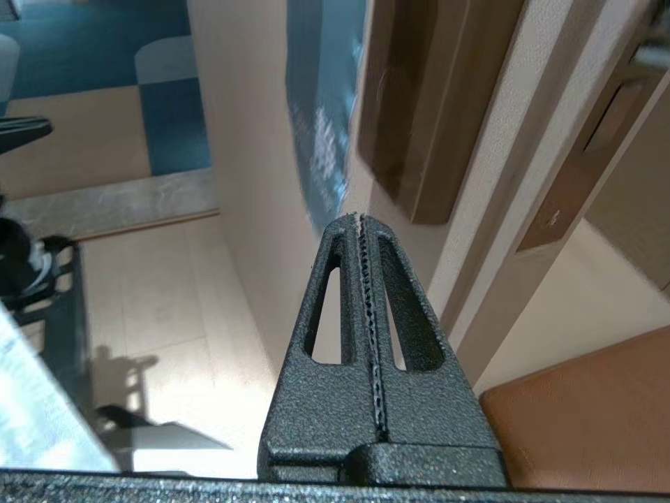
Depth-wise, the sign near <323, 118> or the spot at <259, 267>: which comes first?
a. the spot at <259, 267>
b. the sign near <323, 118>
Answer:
b.
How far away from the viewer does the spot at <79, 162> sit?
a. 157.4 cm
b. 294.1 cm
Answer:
a.
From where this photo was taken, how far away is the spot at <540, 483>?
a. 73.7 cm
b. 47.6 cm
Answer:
b.
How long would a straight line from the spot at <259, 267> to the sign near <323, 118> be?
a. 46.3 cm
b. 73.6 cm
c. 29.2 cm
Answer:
b.
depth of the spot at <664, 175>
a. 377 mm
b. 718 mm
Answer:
b.
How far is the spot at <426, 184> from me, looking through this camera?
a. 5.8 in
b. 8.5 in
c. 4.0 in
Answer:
b.
